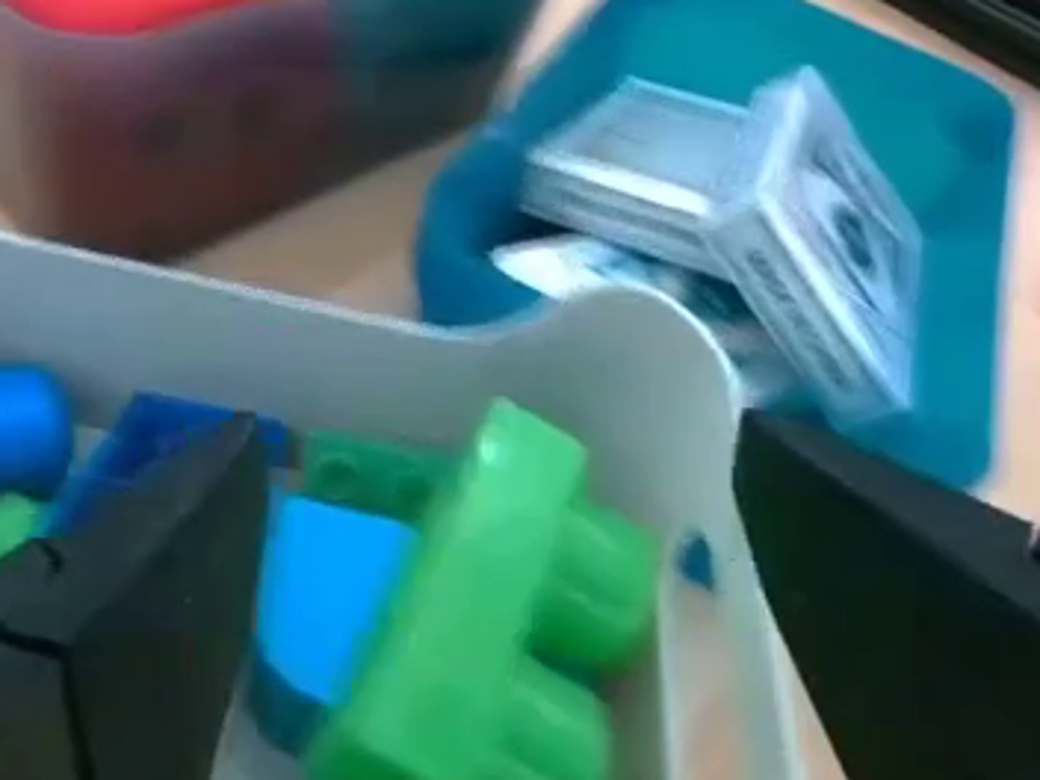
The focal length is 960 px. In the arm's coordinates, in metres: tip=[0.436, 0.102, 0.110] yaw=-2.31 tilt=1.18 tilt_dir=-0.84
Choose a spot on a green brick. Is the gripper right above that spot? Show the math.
Green brick: pixel (506, 604)
Spot straight below the gripper: (397, 635)
Gap right in the image ≈ 0.017 m
Gap up in the image ≈ 0.007 m
Image right, in the arm's axes = (cos(yaw), sin(yaw)) = (cos(-2.31), sin(-2.31)) = (-0.674, -0.739)
Image up, in the arm's axes = (-sin(yaw), cos(yaw)) = (0.739, -0.674)
Move = gap right · image right + gap up · image up = 0.017 · (-0.674, -0.739) + 0.007 · (0.739, -0.674) = (-0.006, -0.017) m
Target = tip + move = (0.436, 0.102) + (-0.006, -0.017) = (0.430, 0.085) m
Length of the move = √((-0.006)² + (-0.017)²) = 0.018 m
Lined up (within 0.02 m)? 0.018 < 0.02, so yes
